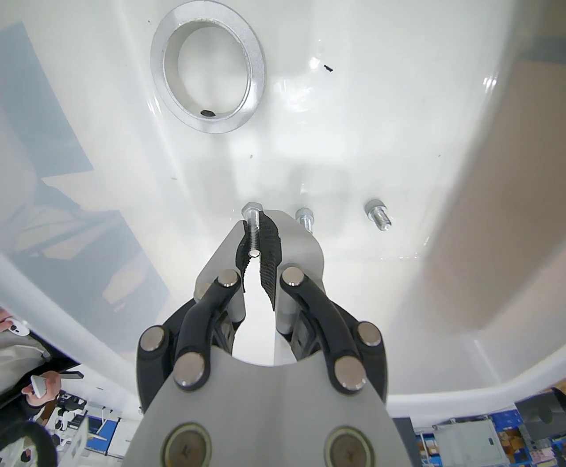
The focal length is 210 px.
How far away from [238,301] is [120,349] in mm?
56

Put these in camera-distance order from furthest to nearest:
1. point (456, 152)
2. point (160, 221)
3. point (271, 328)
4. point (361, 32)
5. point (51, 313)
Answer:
point (271, 328)
point (160, 221)
point (456, 152)
point (361, 32)
point (51, 313)

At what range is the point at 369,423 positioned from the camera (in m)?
0.05

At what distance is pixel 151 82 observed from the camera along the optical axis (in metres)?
0.10

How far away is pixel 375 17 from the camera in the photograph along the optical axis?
0.08 m

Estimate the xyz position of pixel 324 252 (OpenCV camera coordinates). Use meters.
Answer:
(0.042, 0.021, 0.170)

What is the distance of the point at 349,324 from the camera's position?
0.249 ft

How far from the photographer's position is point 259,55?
85mm

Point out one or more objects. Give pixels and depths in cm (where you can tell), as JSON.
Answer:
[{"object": "metal ring", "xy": [207, 66]}, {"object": "silver hex bolt", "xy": [251, 220], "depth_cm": 12.8}]

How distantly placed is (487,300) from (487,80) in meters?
0.11

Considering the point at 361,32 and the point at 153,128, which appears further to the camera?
the point at 153,128

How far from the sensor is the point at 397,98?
10.0 centimetres

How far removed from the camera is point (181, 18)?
7.8 centimetres

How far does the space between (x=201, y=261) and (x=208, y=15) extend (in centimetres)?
16.3

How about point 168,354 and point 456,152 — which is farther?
point 456,152

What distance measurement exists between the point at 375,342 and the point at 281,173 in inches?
3.91

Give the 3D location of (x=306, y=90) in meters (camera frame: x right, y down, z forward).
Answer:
(0.017, -0.067, 0.102)

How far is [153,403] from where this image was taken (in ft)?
0.17
